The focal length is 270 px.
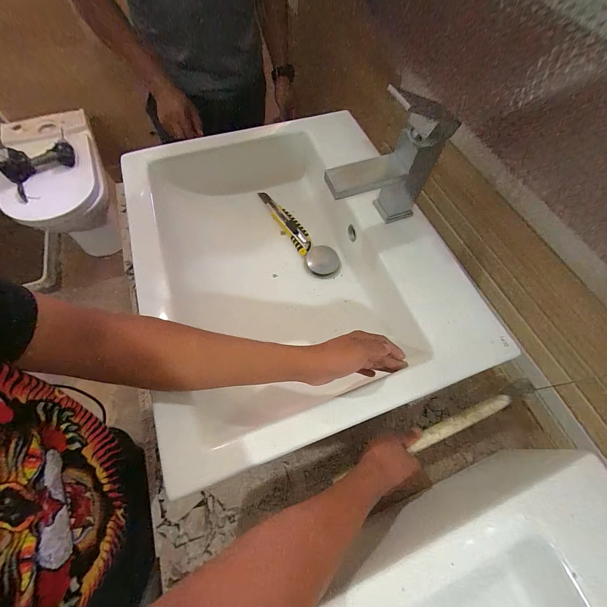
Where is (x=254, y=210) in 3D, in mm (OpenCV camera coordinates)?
(-105, -199, 581)

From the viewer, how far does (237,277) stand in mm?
511

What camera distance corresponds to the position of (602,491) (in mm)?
311

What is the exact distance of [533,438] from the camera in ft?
1.539

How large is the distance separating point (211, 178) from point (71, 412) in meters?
0.463

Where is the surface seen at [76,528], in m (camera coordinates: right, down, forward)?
(-0.206, 0.204, 0.246)

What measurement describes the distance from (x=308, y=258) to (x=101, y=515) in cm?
46.5

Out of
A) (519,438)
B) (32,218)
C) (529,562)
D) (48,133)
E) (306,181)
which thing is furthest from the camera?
(48,133)

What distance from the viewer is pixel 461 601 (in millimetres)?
331

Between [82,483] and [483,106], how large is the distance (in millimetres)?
651

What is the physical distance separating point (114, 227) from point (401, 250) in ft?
5.409

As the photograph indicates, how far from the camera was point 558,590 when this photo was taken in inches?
12.49

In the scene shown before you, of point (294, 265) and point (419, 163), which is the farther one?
point (294, 265)

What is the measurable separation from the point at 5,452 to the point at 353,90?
661mm

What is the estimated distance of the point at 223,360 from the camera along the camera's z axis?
0.301 meters

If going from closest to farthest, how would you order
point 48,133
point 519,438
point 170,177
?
point 519,438 < point 170,177 < point 48,133

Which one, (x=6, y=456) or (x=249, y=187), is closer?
(x=6, y=456)

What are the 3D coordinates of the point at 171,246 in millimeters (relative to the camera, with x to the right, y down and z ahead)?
(-243, -105, 502)

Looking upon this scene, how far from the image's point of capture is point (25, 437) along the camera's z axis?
0.780 feet

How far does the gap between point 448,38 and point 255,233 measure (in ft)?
1.304

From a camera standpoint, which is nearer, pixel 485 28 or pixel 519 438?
pixel 485 28

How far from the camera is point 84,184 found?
52.62 inches

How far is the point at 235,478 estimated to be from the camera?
41.5 centimetres
